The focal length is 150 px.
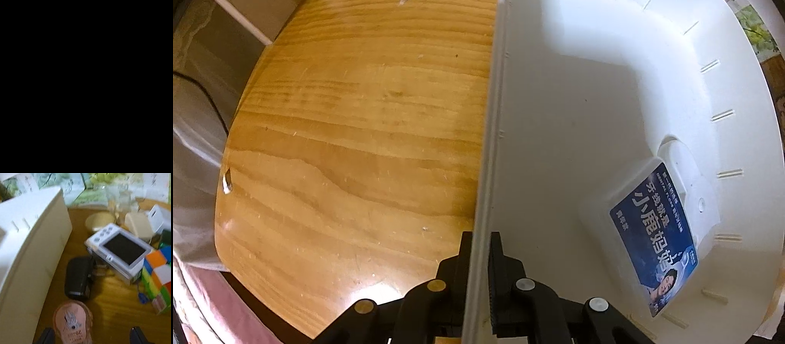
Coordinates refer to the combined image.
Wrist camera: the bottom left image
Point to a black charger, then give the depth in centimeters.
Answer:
(78, 278), 17.9 centimeters

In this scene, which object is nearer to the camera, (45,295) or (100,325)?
(100,325)

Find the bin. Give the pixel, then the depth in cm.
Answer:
[14,247], 29.5 cm

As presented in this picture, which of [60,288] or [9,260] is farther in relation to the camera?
[9,260]

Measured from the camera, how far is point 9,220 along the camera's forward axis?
1.011 feet

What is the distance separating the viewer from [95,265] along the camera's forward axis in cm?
19.2

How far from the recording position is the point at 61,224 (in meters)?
0.225

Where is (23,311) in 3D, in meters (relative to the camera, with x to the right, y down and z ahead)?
(-0.069, 0.055, 0.145)

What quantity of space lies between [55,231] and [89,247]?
54 millimetres

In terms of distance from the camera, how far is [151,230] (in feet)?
0.652

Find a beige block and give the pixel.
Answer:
(138, 225)

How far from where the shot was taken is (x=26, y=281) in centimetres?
15.1

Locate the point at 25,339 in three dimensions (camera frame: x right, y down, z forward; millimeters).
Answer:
(-73, 90, 143)

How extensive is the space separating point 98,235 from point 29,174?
34.2 centimetres

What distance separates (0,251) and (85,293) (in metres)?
0.247

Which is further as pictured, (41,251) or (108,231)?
(108,231)

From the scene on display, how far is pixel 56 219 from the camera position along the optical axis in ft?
0.678

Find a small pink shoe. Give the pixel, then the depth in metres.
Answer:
(75,328), 0.147 metres

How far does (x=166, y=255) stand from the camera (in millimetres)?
133

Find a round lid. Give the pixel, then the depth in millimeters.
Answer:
(99, 222), 242 millimeters

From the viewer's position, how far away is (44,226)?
17.9 centimetres

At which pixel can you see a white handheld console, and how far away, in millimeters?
[120,250], 186 millimeters

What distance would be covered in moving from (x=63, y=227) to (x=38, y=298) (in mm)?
115
